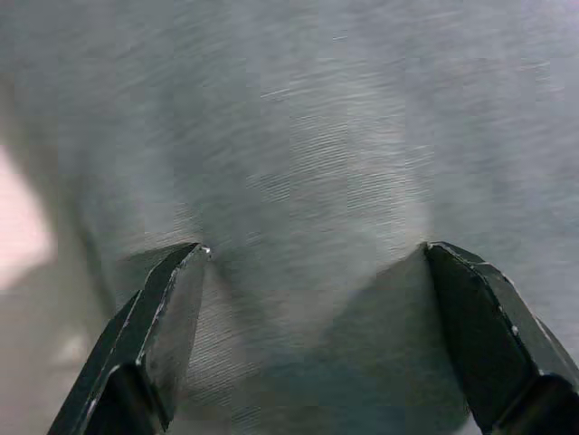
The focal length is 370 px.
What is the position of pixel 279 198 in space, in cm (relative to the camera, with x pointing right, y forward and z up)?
(-0.3, 10.1, 0.4)

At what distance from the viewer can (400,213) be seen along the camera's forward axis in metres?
0.103

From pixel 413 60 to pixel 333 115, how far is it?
3.1 centimetres

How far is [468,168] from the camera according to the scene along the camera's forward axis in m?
0.106

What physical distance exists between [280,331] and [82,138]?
0.082 meters

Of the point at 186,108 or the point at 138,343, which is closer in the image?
the point at 138,343

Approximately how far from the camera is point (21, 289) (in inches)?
4.66

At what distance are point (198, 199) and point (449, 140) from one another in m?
0.075

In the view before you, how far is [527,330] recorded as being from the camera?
0.226ft

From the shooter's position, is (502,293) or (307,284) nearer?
(502,293)

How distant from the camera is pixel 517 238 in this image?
107 mm

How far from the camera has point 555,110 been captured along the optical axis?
0.113 metres

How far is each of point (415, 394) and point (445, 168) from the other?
63 mm

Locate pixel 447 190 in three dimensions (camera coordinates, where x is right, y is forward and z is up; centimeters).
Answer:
(4.5, 10.6, 0.7)

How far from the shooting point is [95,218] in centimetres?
11.4

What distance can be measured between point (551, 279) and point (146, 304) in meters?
0.111

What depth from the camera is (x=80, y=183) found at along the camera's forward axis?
11.4cm

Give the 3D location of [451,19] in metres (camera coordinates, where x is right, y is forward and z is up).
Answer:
(0.047, 0.108, 0.057)

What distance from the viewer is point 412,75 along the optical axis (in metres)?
0.109

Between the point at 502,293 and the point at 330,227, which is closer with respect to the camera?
the point at 502,293

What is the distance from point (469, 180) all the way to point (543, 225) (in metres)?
0.027
